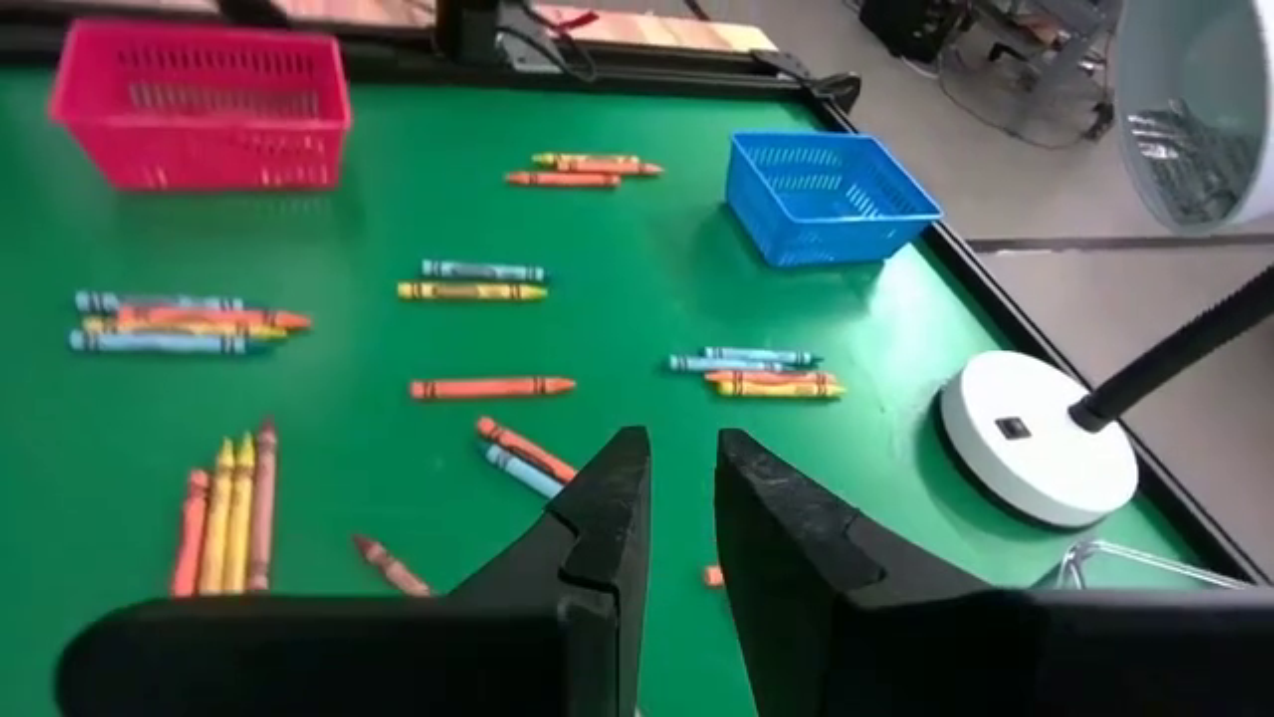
In the real scene, the brown crayon at (383,560) and the blue basket at (829,202) are separated by 47.9 cm, point to point.
The physical width of the blue basket at (829,202) comes out to 16.6 cm.
Going straight from the orange crayon at (538,385) to the red basket at (259,136) covers 23.1 cm.
From the viewpoint of this photo, the red basket at (259,136) is 39.3 cm away.
